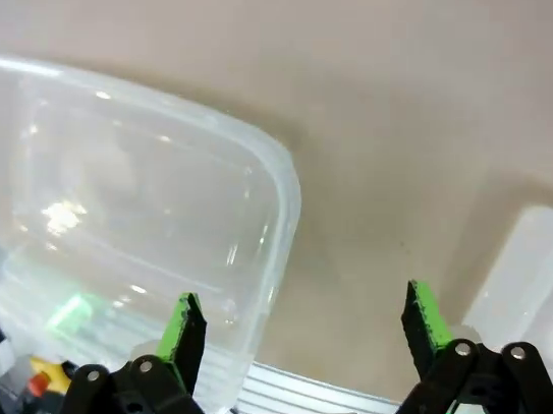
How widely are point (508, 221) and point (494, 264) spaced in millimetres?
36

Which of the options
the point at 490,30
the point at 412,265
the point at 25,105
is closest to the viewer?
the point at 490,30

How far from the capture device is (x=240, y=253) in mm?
288

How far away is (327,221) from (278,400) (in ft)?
1.256

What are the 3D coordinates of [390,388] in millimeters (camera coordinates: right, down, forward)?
(101, 164, 296)

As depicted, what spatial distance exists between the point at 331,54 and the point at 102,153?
202 mm

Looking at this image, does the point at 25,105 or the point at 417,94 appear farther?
the point at 25,105

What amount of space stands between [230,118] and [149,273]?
15.7 cm

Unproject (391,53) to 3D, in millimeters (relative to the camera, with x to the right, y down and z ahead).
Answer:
(74, -100, 219)

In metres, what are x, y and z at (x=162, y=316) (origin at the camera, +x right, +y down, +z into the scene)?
(-0.108, 0.103, 0.327)

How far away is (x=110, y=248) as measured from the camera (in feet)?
1.044

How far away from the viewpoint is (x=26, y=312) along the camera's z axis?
43.3 cm

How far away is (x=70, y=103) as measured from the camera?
0.285 m

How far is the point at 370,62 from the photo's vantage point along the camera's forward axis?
0.224 metres

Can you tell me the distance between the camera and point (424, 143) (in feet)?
0.760

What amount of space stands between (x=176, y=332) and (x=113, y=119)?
219 mm

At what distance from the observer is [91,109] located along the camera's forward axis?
28.1cm

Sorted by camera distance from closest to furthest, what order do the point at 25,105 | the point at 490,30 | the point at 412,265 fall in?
1. the point at 490,30
2. the point at 412,265
3. the point at 25,105

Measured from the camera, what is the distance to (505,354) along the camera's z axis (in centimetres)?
9.0

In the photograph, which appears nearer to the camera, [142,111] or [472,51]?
[472,51]

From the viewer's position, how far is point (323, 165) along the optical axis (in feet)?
0.827

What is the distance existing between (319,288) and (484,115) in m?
0.176

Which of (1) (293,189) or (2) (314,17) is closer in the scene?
(2) (314,17)
